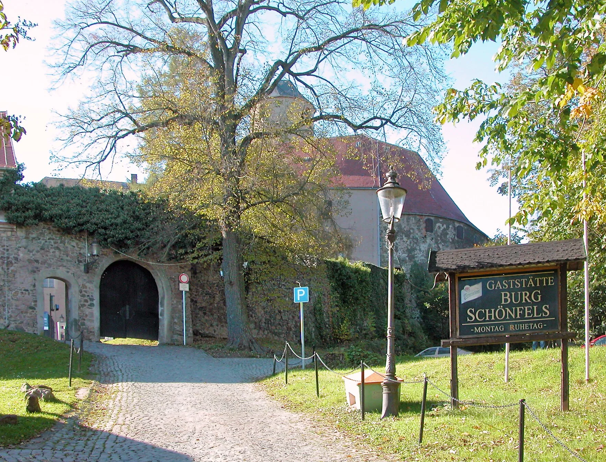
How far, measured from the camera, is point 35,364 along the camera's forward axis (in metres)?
15.6

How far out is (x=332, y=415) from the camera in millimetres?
10085

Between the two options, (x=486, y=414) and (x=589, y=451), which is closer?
(x=589, y=451)

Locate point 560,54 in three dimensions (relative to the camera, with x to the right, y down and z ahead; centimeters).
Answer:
(386, -265, 927)

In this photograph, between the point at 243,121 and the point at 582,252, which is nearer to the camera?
the point at 582,252

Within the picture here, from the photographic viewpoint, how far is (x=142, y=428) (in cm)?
913

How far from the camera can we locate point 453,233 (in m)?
46.2

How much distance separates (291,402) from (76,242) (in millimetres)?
13794

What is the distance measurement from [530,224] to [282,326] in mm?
11982

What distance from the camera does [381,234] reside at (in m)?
42.3

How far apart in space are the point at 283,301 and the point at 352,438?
16660 mm

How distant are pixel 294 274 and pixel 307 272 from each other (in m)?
3.05

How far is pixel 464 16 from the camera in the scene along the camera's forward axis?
23.3 feet

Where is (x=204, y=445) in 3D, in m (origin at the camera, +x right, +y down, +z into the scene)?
(-1.27, 2.77, 8.07)

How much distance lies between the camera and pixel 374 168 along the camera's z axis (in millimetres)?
20469

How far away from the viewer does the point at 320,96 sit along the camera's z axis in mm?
21364

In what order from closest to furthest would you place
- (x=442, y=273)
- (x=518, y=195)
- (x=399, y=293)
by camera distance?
1. (x=442, y=273)
2. (x=518, y=195)
3. (x=399, y=293)

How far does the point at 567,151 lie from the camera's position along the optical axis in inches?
308

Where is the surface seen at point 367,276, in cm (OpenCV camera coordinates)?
(337, 238, 3223)

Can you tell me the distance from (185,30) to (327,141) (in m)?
5.92

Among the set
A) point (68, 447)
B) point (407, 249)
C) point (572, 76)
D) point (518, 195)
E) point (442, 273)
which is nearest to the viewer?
point (572, 76)

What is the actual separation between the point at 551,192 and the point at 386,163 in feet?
38.8

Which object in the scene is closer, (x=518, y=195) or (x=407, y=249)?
(x=518, y=195)
